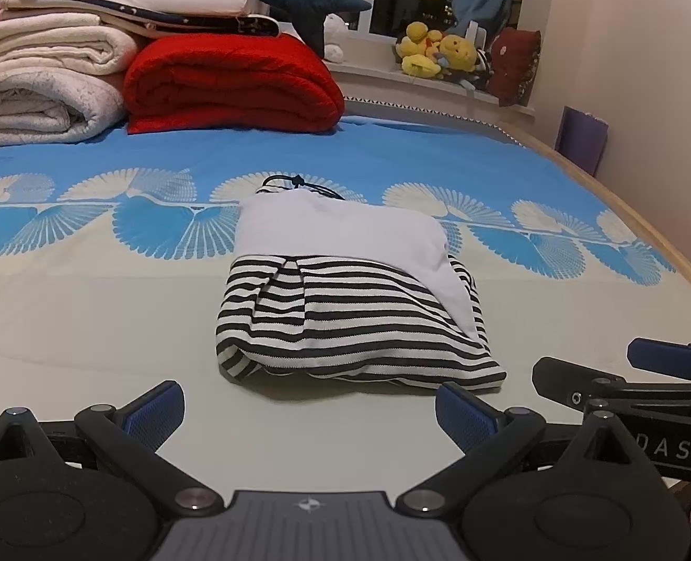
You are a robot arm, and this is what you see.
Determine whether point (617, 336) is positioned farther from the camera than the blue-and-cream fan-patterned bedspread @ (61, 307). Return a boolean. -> true
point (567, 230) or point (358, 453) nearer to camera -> Measured from the camera, the closer of point (567, 230) and point (358, 453) is point (358, 453).
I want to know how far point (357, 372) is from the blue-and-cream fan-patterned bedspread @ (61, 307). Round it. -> distance from point (357, 372) to the blue-and-cream fan-patterned bedspread @ (61, 307) is roughly 14 in
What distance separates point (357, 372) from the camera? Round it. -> Seen from the camera, point (357, 372) lies at a depth of 14 in.
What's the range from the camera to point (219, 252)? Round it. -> Point (219, 252) has a depth from the camera of 20 in.
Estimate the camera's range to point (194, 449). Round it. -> Point (194, 449) is at a depth of 11 in.
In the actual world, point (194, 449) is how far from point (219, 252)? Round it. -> Measured in 3D, the distance from point (194, 449) to point (219, 252) is 12 in.
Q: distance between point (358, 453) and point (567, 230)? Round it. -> Going straight from point (358, 453) to point (567, 230) covers 30 in.
